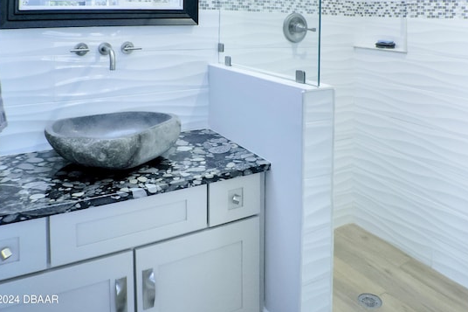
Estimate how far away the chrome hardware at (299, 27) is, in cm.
161.4
